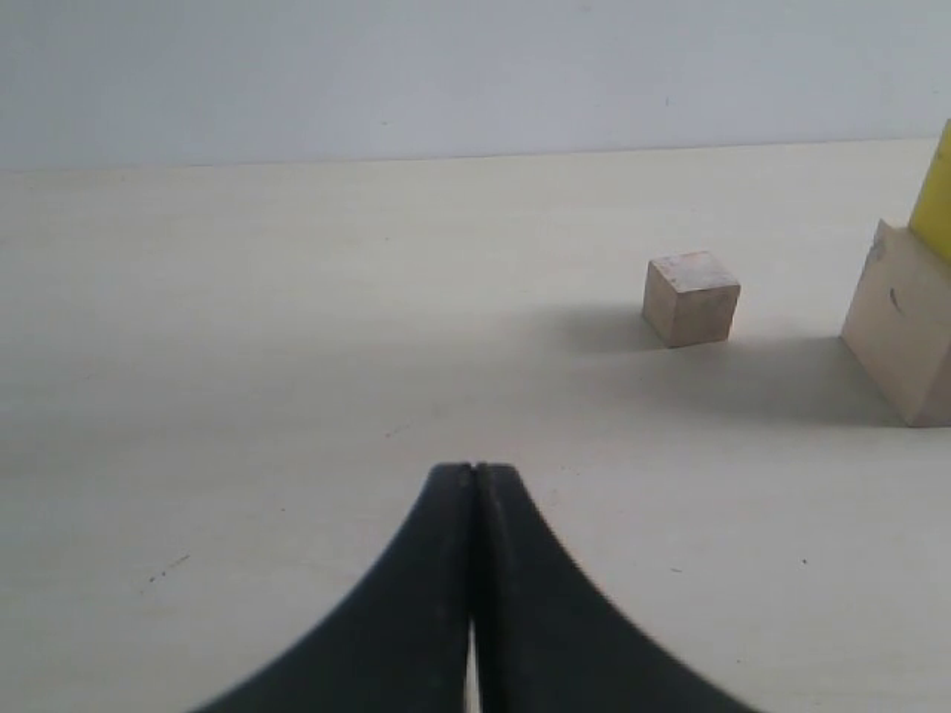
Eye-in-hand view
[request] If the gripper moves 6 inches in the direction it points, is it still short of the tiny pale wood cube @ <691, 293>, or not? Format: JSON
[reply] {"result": true}
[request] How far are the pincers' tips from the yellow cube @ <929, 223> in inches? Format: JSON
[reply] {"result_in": 13.7}
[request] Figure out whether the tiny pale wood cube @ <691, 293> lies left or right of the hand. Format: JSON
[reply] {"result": "right"}
